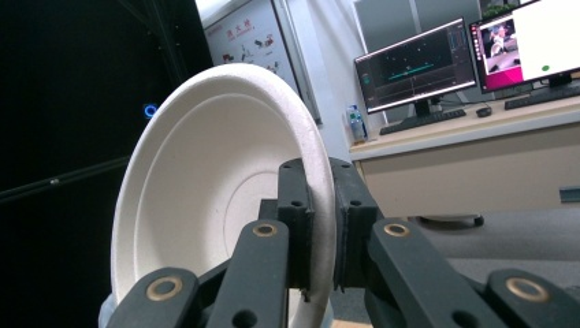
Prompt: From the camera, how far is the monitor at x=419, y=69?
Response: roughly 1.64 m

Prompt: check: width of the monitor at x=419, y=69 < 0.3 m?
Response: nope

